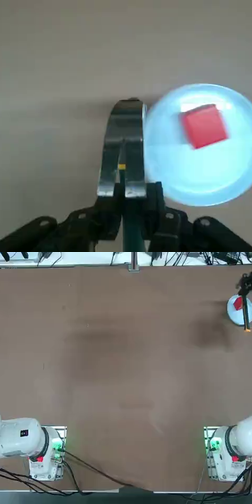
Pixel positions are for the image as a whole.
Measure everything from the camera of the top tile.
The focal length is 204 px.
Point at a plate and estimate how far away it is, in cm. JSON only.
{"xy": [212, 173], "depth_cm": 31.5}
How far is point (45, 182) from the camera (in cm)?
34.0
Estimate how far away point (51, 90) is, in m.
0.32
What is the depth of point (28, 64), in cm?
31.7
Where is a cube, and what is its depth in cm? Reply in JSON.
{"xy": [203, 126], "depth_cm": 26.6}
